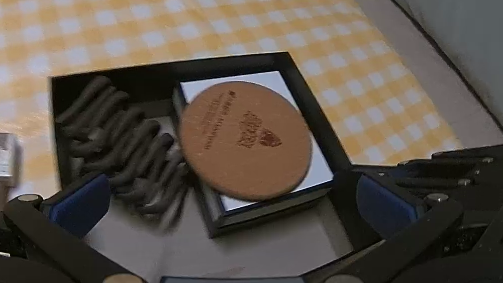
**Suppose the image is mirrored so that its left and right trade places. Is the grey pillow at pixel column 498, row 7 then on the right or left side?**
Left

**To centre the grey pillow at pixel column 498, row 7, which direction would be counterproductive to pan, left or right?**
Left

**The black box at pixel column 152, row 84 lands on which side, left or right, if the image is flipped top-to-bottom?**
Left

